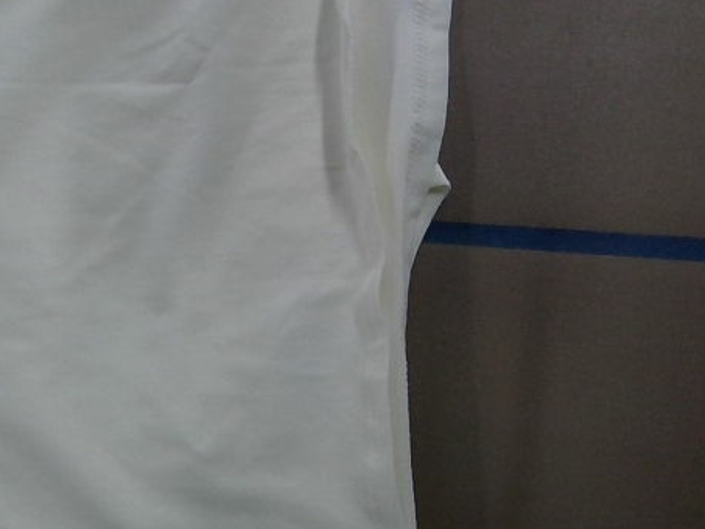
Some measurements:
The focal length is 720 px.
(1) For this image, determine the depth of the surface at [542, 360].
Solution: Depth: 311 millimeters.
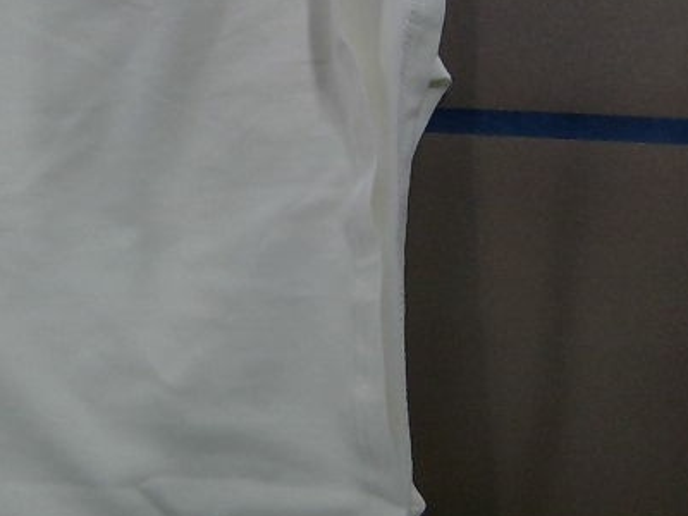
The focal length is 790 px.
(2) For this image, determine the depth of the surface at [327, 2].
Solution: Depth: 311 millimeters.
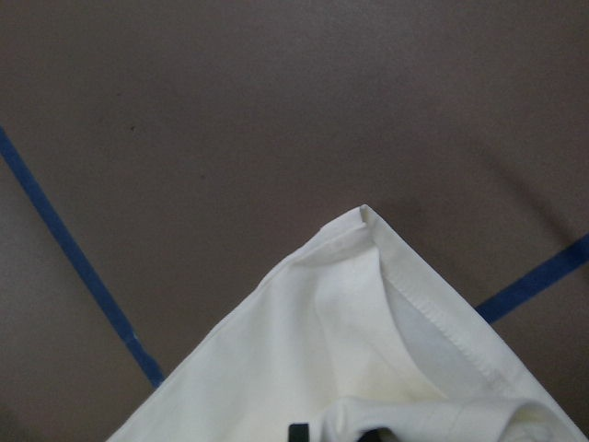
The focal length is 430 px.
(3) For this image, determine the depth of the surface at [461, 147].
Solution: Depth: 200 millimeters.
